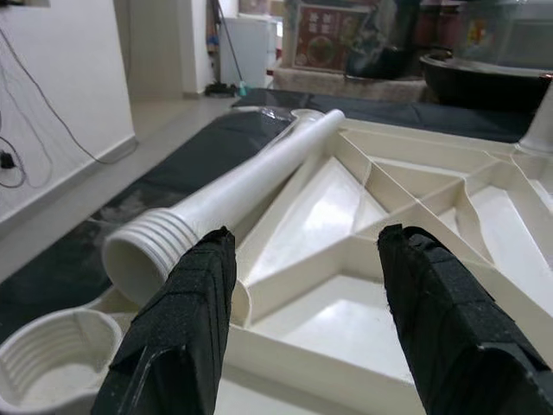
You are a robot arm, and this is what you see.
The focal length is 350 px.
Which is farther from the spot the photo was taken from, the spot at pixel (226,317) or the spot at pixel (331,226)? -> The spot at pixel (331,226) is the farther one.
Which is farther from the spot the photo was taken from, the spot at pixel (327,400) or the spot at pixel (371,226)? -> The spot at pixel (371,226) is the farther one.
Which is farther from the spot the photo was taken from, the spot at pixel (219,124) or the spot at pixel (183,181)? -> The spot at pixel (219,124) is the farther one.
Please report the distance between the lens and the spot at pixel (310,231). -> I'd say 0.302 meters.
What is the distance between the spot at pixel (310,231) and the spot at pixel (327,400), measured point to point? -> Just about 0.149 meters.
How far would I have to move to get from the spot at pixel (219,124) to the spot at pixel (226,317) in a straight line? -> roughly 0.530 meters
Calculate the distance from the spot at pixel (371,226) to the spot at pixel (183,181). -> I'd say 0.219 meters.
